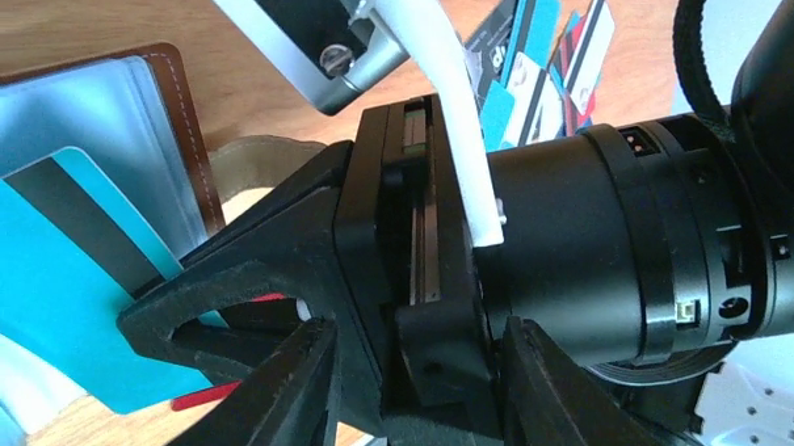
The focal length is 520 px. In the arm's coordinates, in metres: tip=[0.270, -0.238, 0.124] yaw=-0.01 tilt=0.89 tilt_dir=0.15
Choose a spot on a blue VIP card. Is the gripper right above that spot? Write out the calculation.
Blue VIP card: pixel (80, 252)
Spot straight below the gripper: (384, 326)
Error right in the image: about -0.028 m
Error up in the image: about -0.002 m
Image right, in the arm's axes = (cos(yaw), sin(yaw)) = (cos(-0.01), sin(-0.01)) = (1.000, -0.010)
Image up, in the arm's axes = (-sin(yaw), cos(yaw)) = (0.010, 1.000)
Move = error right * image right + error up * image up = -0.028 * (1.000, -0.010) + (-0.002) * (0.010, 1.000) = (-0.028, -0.002) m
Goal = tip + move = (0.270, -0.238) + (-0.028, -0.002) = (0.242, -0.240) m
Distance to move = sqrt((-0.028)^2 + (-0.002)^2) = 0.028 m
Lined up (within 0.02 m)? 0.028 >= 0.02, so no
